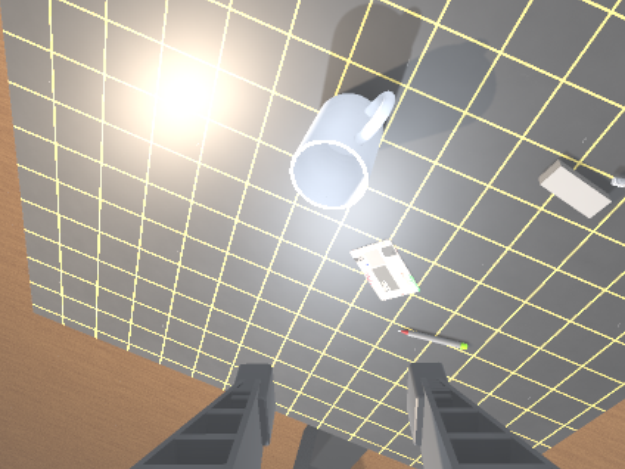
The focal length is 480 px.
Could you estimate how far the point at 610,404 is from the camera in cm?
62.4

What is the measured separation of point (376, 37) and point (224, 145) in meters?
0.201

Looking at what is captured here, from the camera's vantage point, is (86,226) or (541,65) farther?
(86,226)

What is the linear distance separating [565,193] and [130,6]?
17.66 inches

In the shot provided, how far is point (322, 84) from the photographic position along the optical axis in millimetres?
459

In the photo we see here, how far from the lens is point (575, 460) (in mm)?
2061

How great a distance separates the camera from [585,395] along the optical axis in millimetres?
626

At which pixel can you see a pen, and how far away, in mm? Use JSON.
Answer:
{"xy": [435, 339], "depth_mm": 621}

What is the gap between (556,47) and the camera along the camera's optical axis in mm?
389

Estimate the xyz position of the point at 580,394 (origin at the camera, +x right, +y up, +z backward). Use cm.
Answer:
(35.4, -21.2, -62.7)

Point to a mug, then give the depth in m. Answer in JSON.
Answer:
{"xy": [332, 164], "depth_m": 0.474}

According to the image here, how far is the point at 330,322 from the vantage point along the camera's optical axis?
660 mm

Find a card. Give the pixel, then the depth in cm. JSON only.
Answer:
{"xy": [385, 270], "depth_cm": 57.8}

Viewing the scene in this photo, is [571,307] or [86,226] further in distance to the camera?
[86,226]

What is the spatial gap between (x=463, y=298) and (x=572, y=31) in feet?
1.021

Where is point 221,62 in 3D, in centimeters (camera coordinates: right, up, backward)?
(-8.8, 16.7, -47.0)

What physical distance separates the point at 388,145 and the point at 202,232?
0.270m

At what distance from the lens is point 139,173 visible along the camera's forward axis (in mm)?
582

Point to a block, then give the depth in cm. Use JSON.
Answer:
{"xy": [574, 189], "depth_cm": 44.5}

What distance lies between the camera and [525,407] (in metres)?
0.669
